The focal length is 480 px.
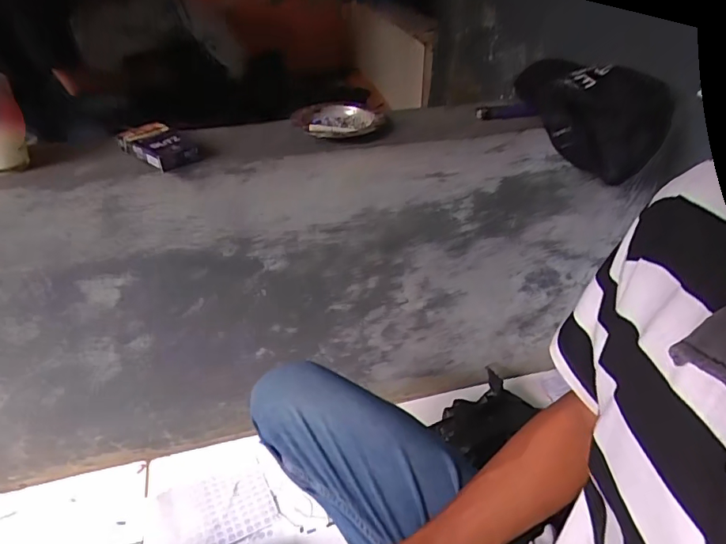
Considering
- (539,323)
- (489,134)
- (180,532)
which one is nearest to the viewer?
(489,134)

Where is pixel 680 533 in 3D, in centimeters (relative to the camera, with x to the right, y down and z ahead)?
(14.0, 11.5, 21.2)

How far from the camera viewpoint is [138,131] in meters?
0.562

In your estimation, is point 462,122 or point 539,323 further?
point 539,323

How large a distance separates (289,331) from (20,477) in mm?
506

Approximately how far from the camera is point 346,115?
64.0cm

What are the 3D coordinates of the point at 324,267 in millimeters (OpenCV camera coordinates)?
(-54, -6, 680)

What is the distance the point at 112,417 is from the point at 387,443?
1.579ft

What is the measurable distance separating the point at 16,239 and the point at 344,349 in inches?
18.41

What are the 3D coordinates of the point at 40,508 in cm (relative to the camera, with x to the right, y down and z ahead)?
(-51.0, 37.5, 75.9)

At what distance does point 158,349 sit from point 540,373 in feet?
2.251

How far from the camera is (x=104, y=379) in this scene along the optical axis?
0.695m

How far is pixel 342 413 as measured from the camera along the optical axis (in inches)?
21.05

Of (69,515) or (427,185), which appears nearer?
(427,185)

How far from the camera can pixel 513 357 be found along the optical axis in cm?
89.8

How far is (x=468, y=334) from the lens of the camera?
846 mm

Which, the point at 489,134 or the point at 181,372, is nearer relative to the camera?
the point at 489,134

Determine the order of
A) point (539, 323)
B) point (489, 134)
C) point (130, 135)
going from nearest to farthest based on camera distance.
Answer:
point (130, 135)
point (489, 134)
point (539, 323)

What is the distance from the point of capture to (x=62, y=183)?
52.6 cm

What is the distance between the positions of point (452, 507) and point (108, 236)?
48.2 centimetres

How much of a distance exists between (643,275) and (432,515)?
0.332 metres

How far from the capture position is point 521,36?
1.003 meters

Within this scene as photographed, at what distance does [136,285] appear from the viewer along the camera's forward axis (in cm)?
61.8
